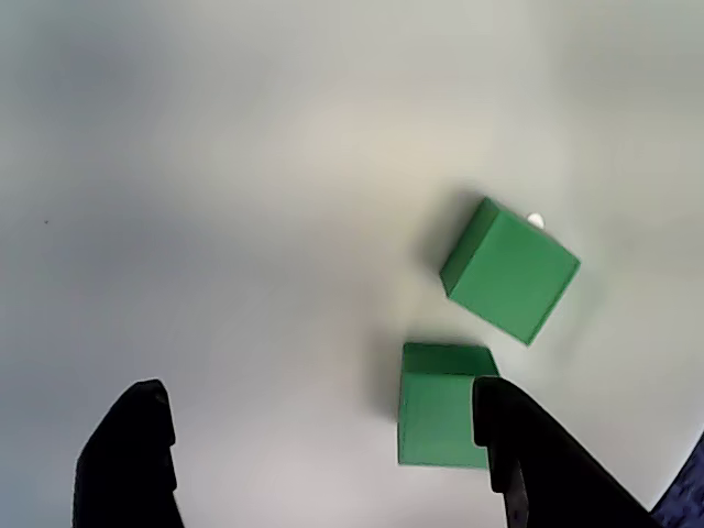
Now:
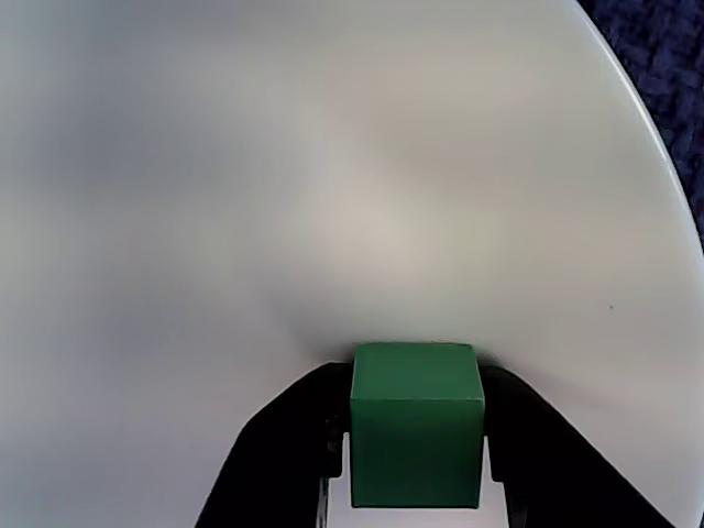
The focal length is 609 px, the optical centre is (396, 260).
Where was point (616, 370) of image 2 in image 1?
[645, 312]
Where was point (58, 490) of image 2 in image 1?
[152, 265]
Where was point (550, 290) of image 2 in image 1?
[626, 238]
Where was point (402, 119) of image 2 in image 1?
[584, 96]
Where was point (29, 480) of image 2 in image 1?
[120, 248]
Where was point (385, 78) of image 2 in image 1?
[583, 68]
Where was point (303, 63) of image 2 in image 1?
[541, 34]
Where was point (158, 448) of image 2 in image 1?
[298, 250]
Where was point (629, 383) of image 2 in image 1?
[649, 326]
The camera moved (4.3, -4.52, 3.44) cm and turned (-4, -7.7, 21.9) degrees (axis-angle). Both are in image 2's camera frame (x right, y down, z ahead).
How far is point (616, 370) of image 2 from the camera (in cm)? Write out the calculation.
Match in image 1: (645, 312)
Lens distortion: too large to triangulate
Depth by eye ~ 10.3 cm
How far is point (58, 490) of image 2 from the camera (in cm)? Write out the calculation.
Match in image 1: (152, 265)
Lens distortion: too large to triangulate
Depth by eye ~ 11.3 cm
